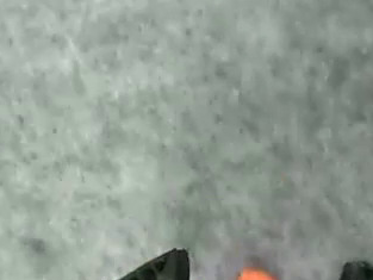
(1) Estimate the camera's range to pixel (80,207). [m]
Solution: About 0.130 metres.
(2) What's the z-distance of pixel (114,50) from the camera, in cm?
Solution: About 12.5 centimetres.
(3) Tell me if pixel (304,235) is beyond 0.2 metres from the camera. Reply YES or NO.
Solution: NO.
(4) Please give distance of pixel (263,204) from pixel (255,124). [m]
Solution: Just about 0.018 metres.
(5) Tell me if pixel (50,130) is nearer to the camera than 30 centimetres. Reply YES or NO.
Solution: YES.
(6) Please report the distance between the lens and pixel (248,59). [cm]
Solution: Around 11.8 centimetres.
